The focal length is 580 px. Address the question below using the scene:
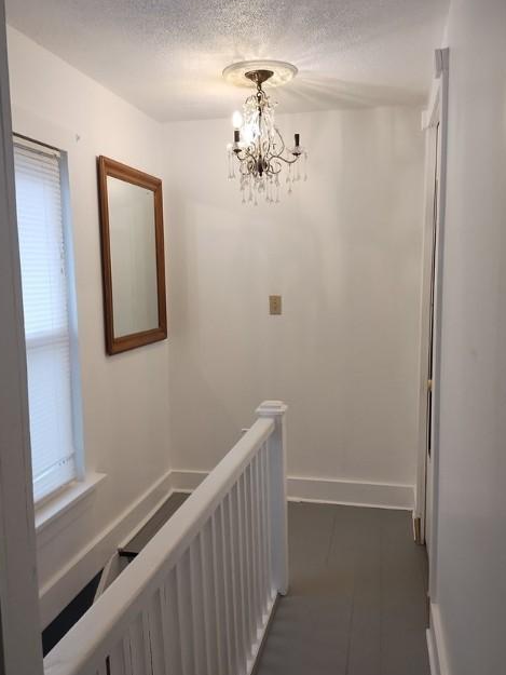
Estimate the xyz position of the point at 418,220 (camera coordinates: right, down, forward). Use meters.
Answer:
(0.96, -0.68, 3.37)

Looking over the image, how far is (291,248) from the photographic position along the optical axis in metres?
3.58

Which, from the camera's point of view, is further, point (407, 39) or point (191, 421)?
point (191, 421)

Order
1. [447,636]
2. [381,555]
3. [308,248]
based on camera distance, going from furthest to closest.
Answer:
[308,248] > [381,555] > [447,636]

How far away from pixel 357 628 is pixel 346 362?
5.28 feet

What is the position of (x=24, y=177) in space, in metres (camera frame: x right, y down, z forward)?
(-0.92, -0.65, 2.33)

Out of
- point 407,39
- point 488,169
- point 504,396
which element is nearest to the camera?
point 504,396

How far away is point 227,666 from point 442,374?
1230 mm

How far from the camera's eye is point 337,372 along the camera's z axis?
11.8 ft

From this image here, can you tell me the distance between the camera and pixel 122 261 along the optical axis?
3.12 metres

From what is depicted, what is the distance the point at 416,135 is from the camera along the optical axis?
3328 millimetres

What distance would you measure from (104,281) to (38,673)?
7.43 ft

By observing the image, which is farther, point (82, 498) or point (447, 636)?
point (82, 498)

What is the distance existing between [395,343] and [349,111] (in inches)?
55.1

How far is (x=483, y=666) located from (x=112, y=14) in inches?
89.3

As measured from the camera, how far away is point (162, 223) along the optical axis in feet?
12.1

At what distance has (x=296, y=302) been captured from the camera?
3.61 m

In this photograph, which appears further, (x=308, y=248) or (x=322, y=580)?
(x=308, y=248)

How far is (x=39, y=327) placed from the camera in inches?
96.1

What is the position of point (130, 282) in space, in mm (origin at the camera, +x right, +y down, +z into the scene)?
(-688, -307, 3218)

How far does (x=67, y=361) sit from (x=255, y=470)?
1081 millimetres

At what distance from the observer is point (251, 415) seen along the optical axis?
12.4 ft

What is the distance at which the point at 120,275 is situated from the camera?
309 cm
